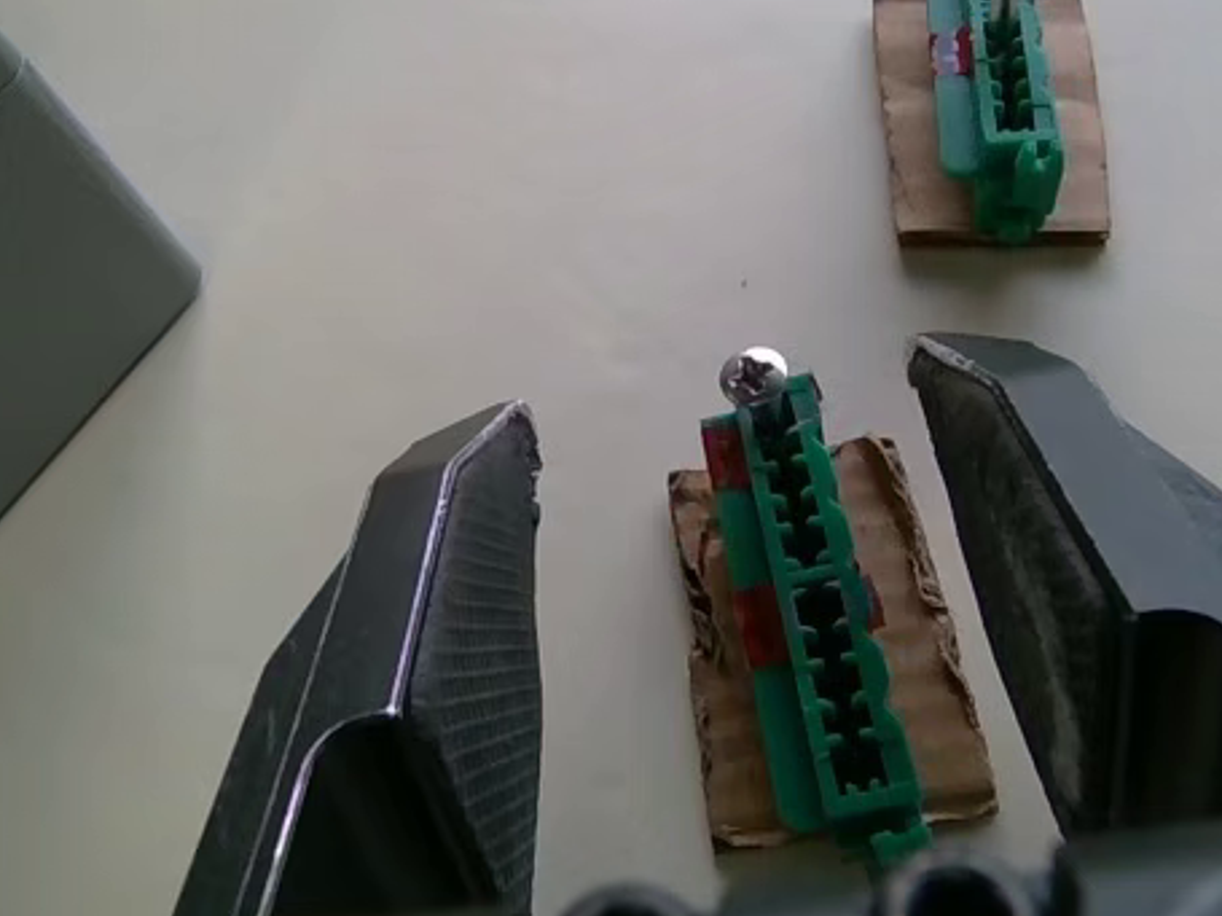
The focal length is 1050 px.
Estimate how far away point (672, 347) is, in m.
0.138
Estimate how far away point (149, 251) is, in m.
0.145
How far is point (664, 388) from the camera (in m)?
0.135
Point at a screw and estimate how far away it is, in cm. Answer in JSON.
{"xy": [753, 377], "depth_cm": 11.6}
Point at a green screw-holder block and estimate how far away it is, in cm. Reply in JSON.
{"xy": [844, 772], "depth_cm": 10.0}
